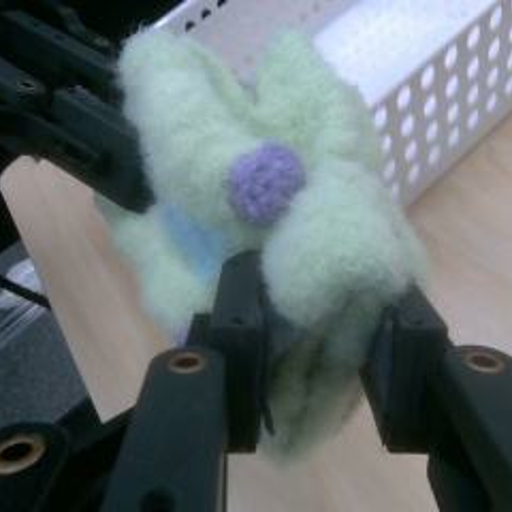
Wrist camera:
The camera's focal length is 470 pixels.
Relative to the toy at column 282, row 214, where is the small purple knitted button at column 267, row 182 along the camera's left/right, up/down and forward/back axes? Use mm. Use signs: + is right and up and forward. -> -3, 6, -1
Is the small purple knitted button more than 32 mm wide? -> No
